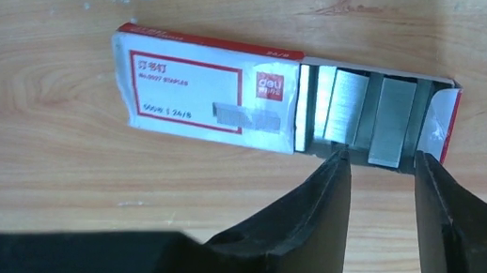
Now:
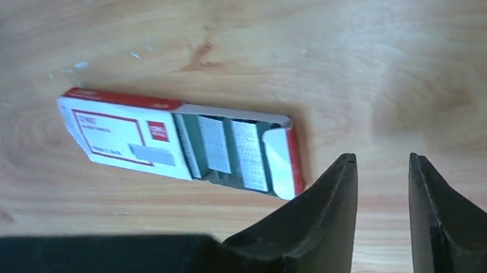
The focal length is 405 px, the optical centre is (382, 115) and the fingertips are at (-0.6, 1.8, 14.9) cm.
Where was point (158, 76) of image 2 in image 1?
[275, 18]
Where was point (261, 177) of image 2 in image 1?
[397, 151]
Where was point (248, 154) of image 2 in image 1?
[391, 120]
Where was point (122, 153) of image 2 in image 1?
[195, 115]
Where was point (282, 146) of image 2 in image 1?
[446, 112]
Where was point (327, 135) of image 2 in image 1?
[486, 103]
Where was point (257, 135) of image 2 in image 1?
[414, 97]
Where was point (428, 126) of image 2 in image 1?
out of view
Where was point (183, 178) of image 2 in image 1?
[280, 151]
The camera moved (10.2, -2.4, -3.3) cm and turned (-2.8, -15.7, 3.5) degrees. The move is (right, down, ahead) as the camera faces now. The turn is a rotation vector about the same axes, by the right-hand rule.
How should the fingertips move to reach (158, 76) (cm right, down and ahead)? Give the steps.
Match in image 1: (275, 18)
Lens distortion: small
Without the rotation = (275, 18) rotated by (2.8, 15.7, -3.5) degrees = (382, 4)
Shift in x = 382 − 158 = 224 px
Pixels from centre = 382 − 382 = 0 px
Depth = (focal length × move right − pixels from centre × move ahead) / shift = (405 × 10.2 − 0 × (-3.3)) / 224 = (4131 − 0) / 224 = 4131 / 224 = 18.4 cm
Right of the camera = (x − centre x) × depth / focal length = (158 − 382) × 18.4 / 405 = -10.2 cm
Down from the camera = (y − centre y) × depth / focal length = (76 − 115) × 18.4 / 405 = -1.8 cm
Offset = (right, down, depth) − fingertips = (-10.2, -1.8, 18.4) − (-0.6, 1.8, 14.9) = (-9.6, -3.6, 3.5) cm
Would closing now pinch that exact spot? no
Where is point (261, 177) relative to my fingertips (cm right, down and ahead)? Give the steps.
Match in image 1: (397, 151)
Lens distortion: small
Without the rotation = (397, 151) rotated by (2.8, 15.7, -3.5) degrees = (514, 128)
Shift in x = 514 − 261 = 253 px
Pixels from centre = 514 − 382 = 132 px
Depth = (focal length × move right − pixels from centre × move ahead) / shift = (405 × 10.2 − 132 × (-3.3)) / 253 = (4131 − (-435.6)) / 253 = 4566.6 / 253 = 18.0 cm
Right of the camera = (x − centre x) × depth / focal length = (261 − 382) × 18.0 / 405 = -5.4 cm
Down from the camera = (y − centre y) × depth / focal length = (177 − 115) × 18.0 / 405 = 2.8 cm
Offset = (right, down, depth) − fingertips = (-5.4, 2.8, 18.0) − (-0.6, 1.8, 14.9) = (-4.8, 1.0, 3.1) cm
Would closing now pinch that exact spot? no
